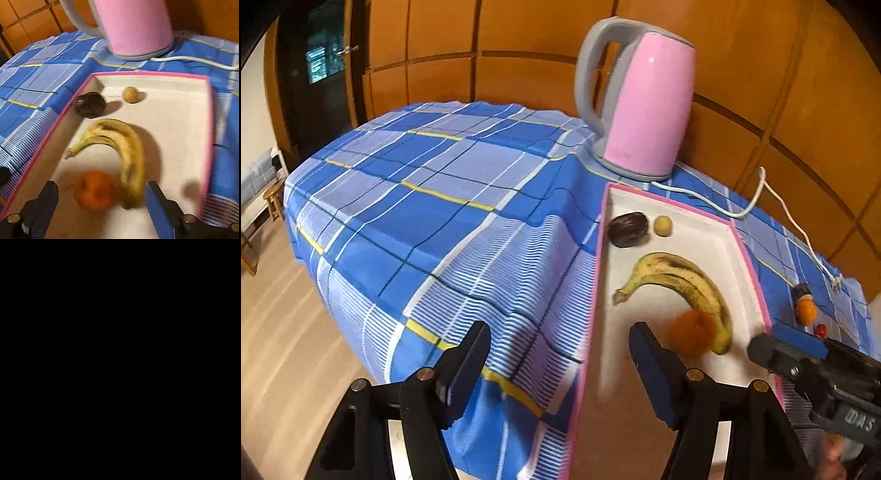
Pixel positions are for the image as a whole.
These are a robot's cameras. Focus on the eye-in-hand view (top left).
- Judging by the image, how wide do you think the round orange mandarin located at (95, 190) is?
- roughly 1.7 inches
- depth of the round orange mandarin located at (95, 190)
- The round orange mandarin located at (95, 190) sits about 5.9 inches away.
